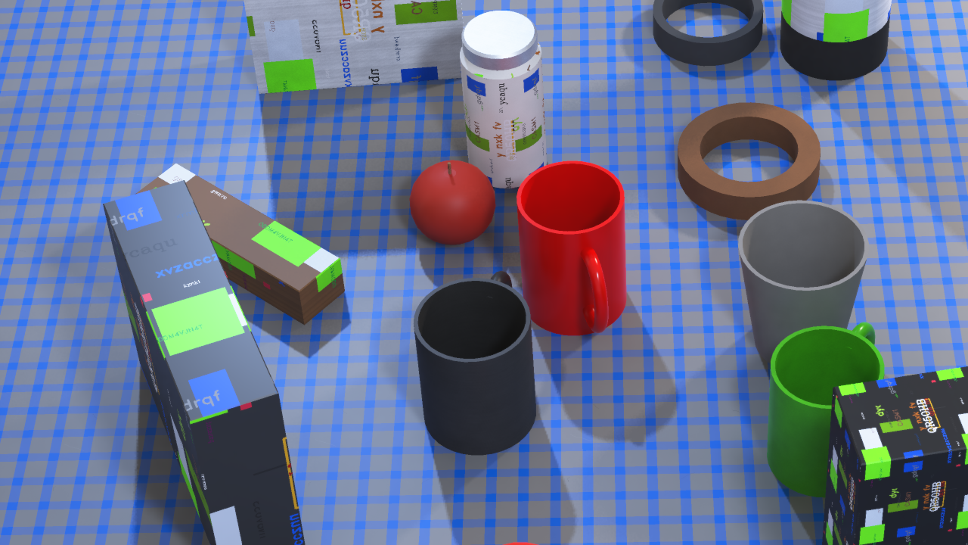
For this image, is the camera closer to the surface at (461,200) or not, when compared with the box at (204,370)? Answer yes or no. No
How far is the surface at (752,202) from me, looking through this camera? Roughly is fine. Roughly 1.8 meters
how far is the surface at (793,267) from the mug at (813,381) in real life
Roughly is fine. Roughly 0.1 meters
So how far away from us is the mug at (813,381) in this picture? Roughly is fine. Roughly 1.6 meters
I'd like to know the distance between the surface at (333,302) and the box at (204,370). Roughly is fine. Roughly 0.3 meters
